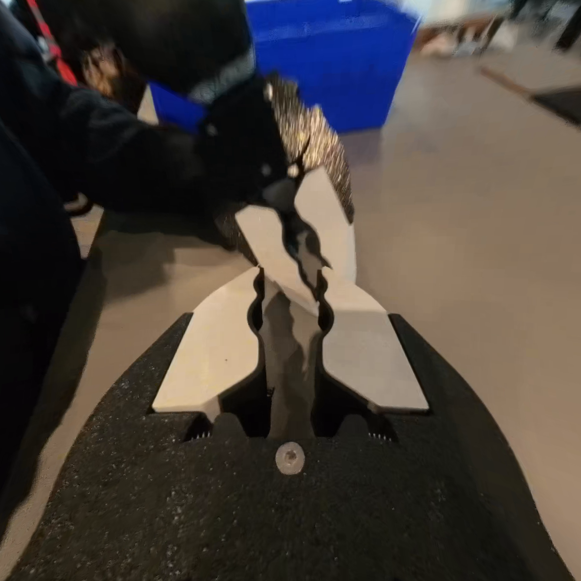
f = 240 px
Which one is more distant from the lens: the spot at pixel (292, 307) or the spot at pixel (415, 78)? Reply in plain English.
The spot at pixel (415, 78) is farther.
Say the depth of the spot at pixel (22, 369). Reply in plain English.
I'd estimate 16.0 cm.
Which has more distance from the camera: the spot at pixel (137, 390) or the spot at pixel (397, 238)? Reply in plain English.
The spot at pixel (397, 238) is the farther one.
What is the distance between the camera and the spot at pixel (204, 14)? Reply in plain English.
Around 7.3 cm.
